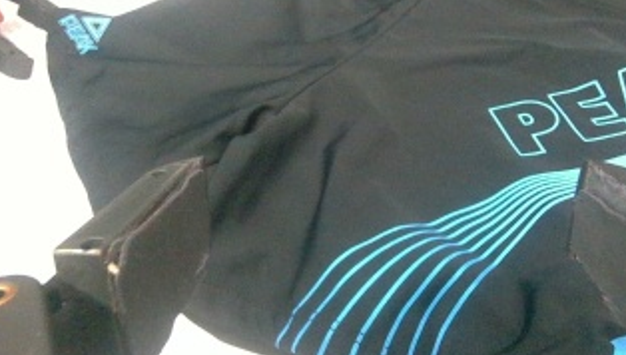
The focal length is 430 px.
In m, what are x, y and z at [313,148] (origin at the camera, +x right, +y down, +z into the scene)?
(0.001, -0.016, 0.231)

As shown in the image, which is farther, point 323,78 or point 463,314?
point 323,78

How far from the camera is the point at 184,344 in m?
0.181

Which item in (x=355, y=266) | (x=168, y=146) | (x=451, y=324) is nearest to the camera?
(x=451, y=324)

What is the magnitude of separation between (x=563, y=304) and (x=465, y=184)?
67 mm

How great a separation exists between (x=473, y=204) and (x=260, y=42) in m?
0.185

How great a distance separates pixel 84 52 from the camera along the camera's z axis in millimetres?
329

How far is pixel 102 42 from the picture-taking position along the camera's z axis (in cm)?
33.5

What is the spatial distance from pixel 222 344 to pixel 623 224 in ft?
0.493

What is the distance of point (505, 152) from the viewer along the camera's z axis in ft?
0.696

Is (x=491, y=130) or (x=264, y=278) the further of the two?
(x=491, y=130)

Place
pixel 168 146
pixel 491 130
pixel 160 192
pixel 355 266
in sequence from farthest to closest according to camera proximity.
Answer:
pixel 168 146 > pixel 491 130 > pixel 355 266 > pixel 160 192

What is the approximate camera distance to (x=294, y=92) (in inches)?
10.09

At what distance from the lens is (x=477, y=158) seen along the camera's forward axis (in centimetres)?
21.2

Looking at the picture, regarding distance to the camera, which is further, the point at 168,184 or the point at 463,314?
the point at 463,314

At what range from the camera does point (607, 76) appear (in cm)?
22.7

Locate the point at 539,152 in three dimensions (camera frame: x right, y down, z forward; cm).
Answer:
(11.4, -1.2, 20.9)

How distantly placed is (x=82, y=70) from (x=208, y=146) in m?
0.144

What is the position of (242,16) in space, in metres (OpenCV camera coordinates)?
(-0.053, -0.122, 0.327)

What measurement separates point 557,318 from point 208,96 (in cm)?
22.0

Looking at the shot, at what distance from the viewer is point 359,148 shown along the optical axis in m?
0.227

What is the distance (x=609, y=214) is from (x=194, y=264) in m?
0.079

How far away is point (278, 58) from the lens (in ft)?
0.930
